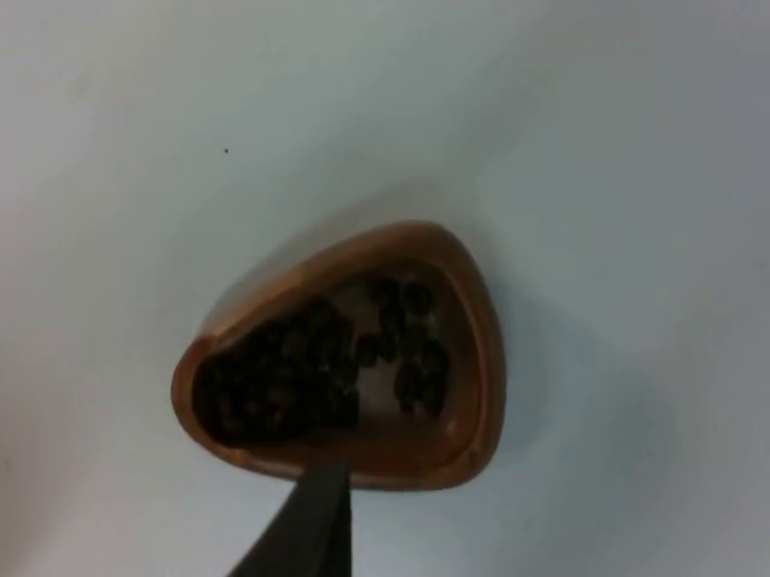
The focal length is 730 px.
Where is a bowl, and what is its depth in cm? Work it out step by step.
Position in the image: (397, 451)
Edges: (182, 355), (503, 355)
Apparent size = 503 − 182 = 321 px
True size ≈ 9.2 cm
Distance from the camera = focal length × true size / apparent size = 730 × 9.2 / 321 = 20.9 cm
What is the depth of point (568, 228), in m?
0.23
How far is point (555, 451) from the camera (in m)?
0.23
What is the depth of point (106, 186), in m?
0.22
